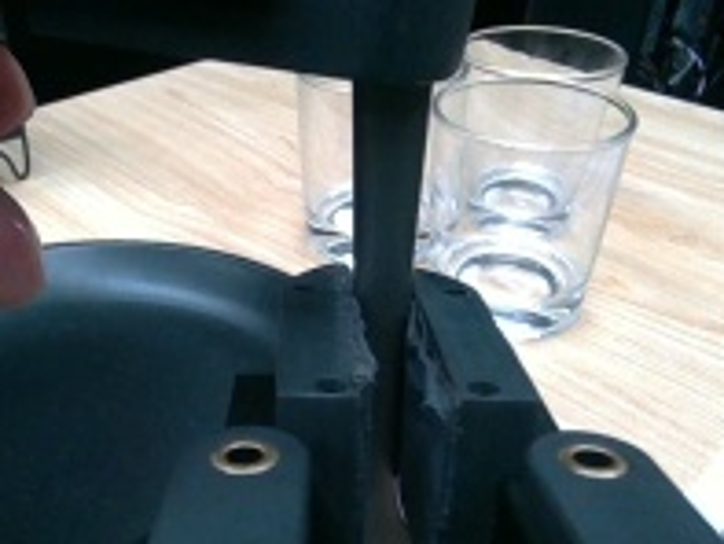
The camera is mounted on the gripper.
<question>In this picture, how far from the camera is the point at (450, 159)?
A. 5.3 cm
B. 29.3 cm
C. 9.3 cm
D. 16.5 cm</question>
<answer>B</answer>
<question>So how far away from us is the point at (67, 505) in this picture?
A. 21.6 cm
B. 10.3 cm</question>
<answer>A</answer>
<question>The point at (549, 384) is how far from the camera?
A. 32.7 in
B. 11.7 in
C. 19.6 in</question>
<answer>B</answer>
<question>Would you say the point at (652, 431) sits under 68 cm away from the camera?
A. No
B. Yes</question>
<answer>B</answer>
